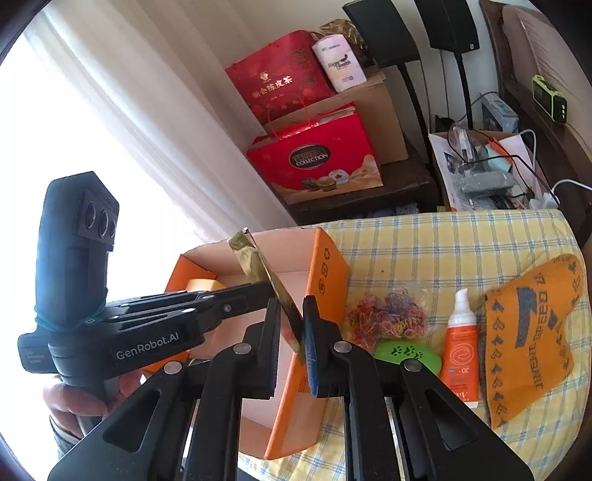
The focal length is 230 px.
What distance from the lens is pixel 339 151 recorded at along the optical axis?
53.5 centimetres

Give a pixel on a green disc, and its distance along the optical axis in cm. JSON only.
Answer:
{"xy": [407, 353], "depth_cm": 18.3}

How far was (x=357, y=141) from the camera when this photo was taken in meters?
0.501

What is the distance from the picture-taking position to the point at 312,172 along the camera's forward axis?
616mm

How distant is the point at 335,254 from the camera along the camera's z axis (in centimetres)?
26.1

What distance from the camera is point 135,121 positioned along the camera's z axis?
0.959 feet

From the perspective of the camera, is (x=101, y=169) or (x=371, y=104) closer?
(x=101, y=169)

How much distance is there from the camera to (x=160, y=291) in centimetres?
45.4

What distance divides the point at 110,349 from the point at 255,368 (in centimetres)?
6.0

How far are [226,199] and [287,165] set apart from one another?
0.665ft

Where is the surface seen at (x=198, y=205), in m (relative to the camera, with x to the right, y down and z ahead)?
(-0.174, -0.078, 0.403)

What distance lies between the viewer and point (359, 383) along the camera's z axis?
0.061 metres

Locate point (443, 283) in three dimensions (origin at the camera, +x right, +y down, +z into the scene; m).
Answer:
(0.182, 0.045, 0.223)

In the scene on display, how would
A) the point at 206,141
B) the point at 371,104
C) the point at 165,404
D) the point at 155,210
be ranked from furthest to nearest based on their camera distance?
1. the point at 371,104
2. the point at 206,141
3. the point at 155,210
4. the point at 165,404

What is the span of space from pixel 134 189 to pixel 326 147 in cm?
45.0

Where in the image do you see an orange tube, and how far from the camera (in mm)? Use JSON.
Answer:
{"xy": [461, 352], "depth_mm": 154}

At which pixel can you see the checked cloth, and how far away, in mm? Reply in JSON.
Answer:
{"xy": [444, 252], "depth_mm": 242}

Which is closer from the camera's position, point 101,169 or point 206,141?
point 101,169

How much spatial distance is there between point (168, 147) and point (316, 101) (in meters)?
0.387

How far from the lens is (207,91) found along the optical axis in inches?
18.43

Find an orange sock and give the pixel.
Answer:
[533,333]
